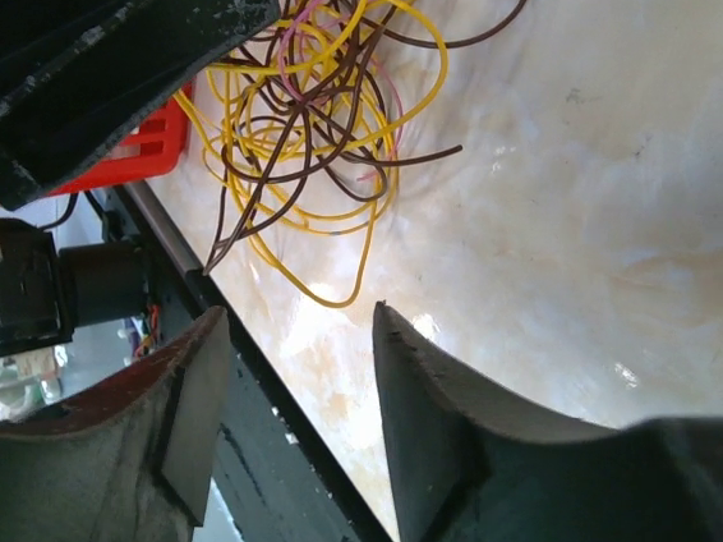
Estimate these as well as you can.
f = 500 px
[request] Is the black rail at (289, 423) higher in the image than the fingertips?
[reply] no
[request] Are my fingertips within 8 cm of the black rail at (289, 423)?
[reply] no
